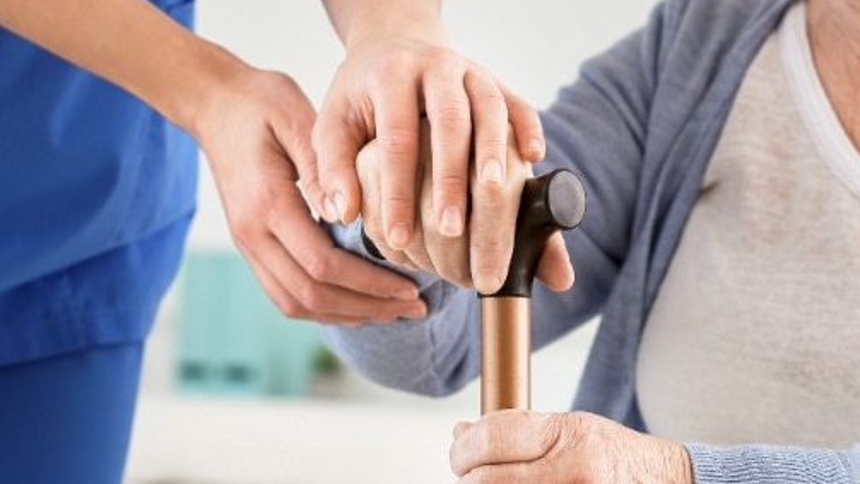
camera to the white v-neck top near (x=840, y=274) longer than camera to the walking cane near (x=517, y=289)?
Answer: Yep.
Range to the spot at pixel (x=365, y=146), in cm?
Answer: Around 144.6 cm.
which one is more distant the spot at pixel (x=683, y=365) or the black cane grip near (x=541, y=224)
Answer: The spot at pixel (x=683, y=365), I'd say.
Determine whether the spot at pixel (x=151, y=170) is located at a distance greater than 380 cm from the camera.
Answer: Nope.
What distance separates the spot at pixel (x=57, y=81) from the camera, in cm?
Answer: The depth is 162.4 cm.
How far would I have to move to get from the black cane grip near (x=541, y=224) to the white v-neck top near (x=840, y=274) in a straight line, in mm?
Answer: ~396 mm
